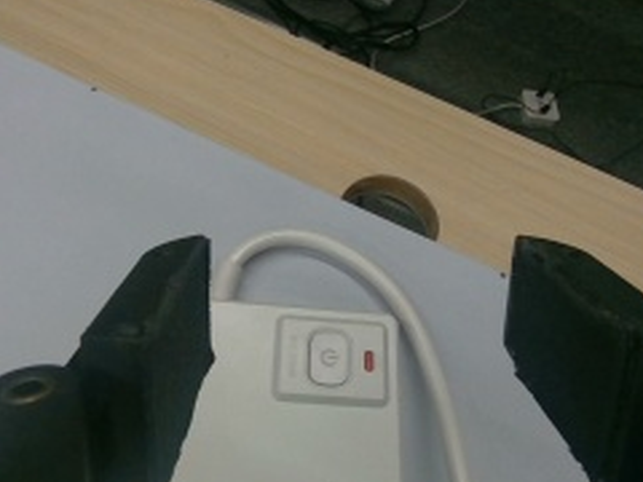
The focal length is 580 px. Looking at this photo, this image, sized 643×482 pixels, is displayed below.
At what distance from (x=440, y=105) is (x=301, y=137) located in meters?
0.082

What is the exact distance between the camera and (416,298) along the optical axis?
9.38 inches

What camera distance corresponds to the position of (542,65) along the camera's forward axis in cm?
127.6

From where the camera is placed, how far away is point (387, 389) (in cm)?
19.4

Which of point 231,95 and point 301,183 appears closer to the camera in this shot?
point 301,183

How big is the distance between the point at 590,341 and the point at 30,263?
0.681 feet

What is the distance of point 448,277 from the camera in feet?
0.805

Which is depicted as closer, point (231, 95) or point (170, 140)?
point (170, 140)

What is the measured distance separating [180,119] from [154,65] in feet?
0.126

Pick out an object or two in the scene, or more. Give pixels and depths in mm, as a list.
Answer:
- switch (330, 357): 195 mm
- strip (317, 472): 179 mm

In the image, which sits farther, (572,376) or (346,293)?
(346,293)

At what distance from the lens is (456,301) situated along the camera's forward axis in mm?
241

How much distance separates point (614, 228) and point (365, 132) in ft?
0.447

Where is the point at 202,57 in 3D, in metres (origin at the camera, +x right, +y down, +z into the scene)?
(-0.064, -0.099, 0.313)

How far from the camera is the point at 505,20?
132.7 centimetres

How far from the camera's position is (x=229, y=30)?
0.325 meters

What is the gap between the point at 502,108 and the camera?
120.2 cm

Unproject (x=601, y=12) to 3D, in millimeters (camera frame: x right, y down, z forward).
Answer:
(663, -544, 1392)
